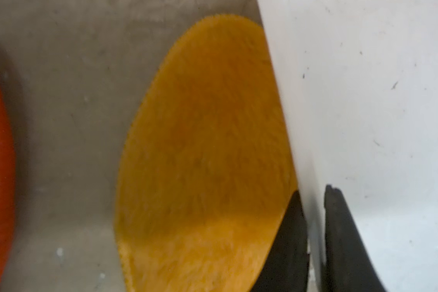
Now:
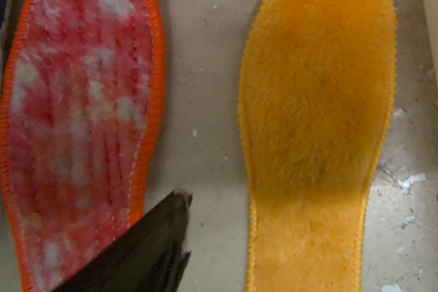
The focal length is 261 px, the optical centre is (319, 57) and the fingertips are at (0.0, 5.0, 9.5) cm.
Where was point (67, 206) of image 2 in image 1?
out of view
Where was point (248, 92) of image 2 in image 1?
[126, 202]
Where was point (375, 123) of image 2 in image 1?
[274, 222]
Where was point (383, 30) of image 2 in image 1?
[280, 122]
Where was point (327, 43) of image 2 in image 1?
[220, 138]
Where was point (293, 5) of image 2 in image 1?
[180, 98]
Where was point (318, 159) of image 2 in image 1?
[213, 267]
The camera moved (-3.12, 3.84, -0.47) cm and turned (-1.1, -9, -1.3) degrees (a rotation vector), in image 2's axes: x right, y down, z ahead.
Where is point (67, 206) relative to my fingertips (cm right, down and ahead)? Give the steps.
Same point in image 1: out of view, so can't triangulate
Depth by eye ≈ 12.6 cm
Right of the camera ≈ -12.2 cm
Down from the camera ≈ 6.7 cm
From the fingertips = (right, down, depth) - fingertips = (-12.2, 6.7, 12.6) - (0.0, 5.0, 9.5) = (-12.2, 1.7, 3.1) cm
Between the fingers? no
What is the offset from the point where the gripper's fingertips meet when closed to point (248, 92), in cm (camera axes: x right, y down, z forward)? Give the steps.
Same point in image 1: (126, 202)
Lens distortion: small
Corrected for the turn = (126, 202) rotated by (1.1, 9, 1.3) degrees = (182, 179)
Disparity in y = 179 - 92 = 87 px
Pixels from centre = 179 - 57 = 122 px
Depth = (focal length × move down - pixels from centre × move ahead) / disparity = (261 × 3.84 - 122 × (-0.47)) / 87 = (1002.24 - (-57.34)) / 87 = 1059.58 / 87 = 12.2 cm
Right of the camera = (x - centre x) × depth / focal length = (248 - 319) × 12.2 / 261 = -3.3 cm
Down from the camera = (y - centre y) × depth / focal length = (92 - 57) × 12.2 / 261 = 1.6 cm
From the fingertips = (right, down, depth) - fingertips = (-3.3, 1.6, 12.2) - (0.0, 5.0, 9.5) = (-3.3, -3.4, 2.7) cm
Between the fingers? no
